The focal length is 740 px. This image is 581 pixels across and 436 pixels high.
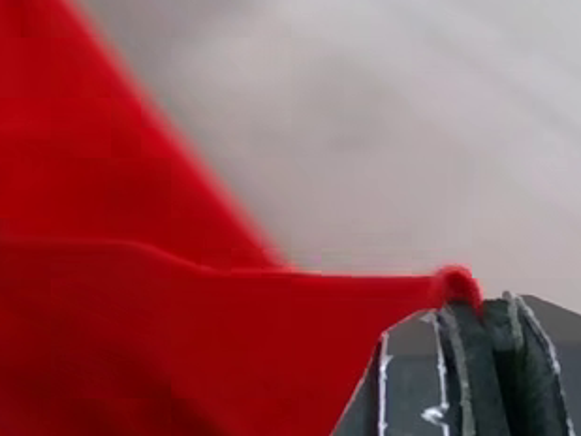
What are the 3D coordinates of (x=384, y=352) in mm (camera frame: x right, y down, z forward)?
(10, 14, 74)

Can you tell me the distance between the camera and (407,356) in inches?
2.87

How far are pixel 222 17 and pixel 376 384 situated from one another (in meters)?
0.245

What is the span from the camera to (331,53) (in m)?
0.286

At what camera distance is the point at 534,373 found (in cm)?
7.0

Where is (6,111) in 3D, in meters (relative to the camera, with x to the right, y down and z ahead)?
(-0.088, -0.033, 0.248)

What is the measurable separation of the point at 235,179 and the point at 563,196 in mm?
116

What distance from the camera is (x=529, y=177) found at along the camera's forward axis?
0.845 ft

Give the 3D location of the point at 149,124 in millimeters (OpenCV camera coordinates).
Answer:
(-45, -30, 251)

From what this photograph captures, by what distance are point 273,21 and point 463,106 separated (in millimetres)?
81

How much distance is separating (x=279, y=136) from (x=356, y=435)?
0.207 meters

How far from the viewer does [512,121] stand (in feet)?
0.884

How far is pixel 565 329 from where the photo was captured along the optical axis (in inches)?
2.93

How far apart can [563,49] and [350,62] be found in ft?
0.284

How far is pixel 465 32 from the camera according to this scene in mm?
290

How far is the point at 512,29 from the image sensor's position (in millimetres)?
291

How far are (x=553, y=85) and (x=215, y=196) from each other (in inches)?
5.49

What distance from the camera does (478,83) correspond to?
27.8 centimetres
